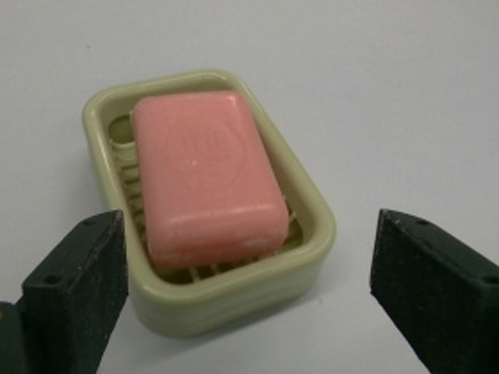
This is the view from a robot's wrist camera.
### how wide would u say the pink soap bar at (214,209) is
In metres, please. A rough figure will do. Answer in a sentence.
The breadth of the pink soap bar at (214,209) is about 0.05 metres.

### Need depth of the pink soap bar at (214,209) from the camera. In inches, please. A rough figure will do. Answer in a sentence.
Seen from the camera, the pink soap bar at (214,209) lies at a depth of 6 inches.

